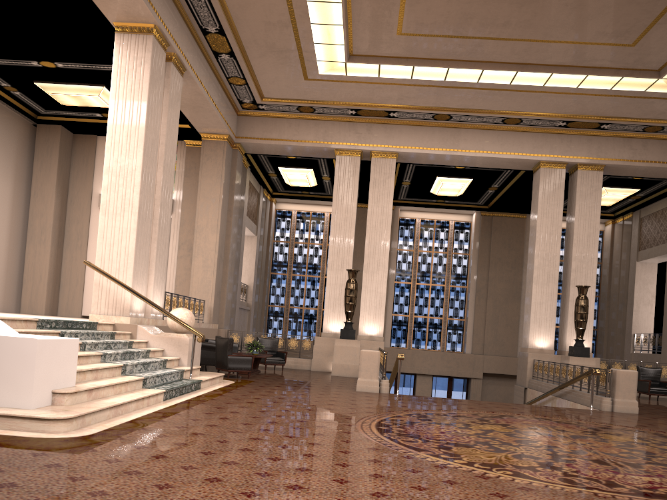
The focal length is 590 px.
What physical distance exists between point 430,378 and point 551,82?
1225cm

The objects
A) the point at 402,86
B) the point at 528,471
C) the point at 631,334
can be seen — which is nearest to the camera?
the point at 528,471

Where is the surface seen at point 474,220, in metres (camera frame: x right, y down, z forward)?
(5.62, -1.15, 23.77)

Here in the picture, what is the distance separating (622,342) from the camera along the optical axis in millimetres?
21308

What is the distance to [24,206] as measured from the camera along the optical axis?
55.3ft

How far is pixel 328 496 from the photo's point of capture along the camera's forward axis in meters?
3.69

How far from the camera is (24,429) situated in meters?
5.04

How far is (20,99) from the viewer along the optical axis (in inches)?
619

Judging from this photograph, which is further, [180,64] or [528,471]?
[180,64]

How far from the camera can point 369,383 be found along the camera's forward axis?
11.1m

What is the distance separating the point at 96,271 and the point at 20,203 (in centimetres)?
853

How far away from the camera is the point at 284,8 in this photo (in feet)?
39.5

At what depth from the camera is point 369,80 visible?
1495cm

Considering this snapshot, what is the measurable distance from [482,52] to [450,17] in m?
1.58

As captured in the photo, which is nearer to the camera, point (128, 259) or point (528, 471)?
point (528, 471)

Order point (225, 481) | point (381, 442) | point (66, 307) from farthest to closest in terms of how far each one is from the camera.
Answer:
1. point (66, 307)
2. point (381, 442)
3. point (225, 481)

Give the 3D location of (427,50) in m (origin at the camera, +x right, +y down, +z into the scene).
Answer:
(2.07, -4.35, 13.52)

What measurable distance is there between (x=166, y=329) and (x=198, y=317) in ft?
10.5

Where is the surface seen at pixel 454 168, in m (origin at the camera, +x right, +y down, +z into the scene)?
(3.79, -2.51, 18.77)

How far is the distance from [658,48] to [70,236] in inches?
613

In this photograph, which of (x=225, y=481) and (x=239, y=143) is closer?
(x=225, y=481)

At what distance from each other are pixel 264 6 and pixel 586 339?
11.8 m

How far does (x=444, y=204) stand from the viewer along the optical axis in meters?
23.5
